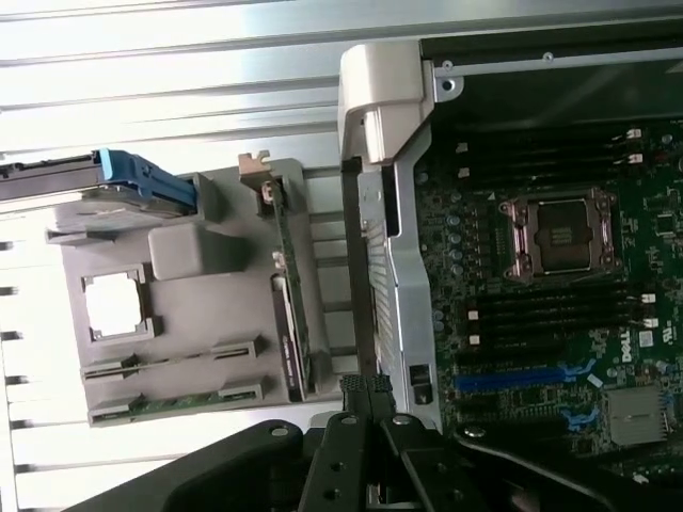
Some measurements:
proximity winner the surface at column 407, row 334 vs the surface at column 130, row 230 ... the surface at column 407, row 334
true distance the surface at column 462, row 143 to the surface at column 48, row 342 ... 15.6 inches
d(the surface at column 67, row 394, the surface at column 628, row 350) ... 19.4 inches
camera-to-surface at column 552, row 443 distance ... 14.0 inches
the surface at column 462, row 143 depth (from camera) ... 13.3 inches
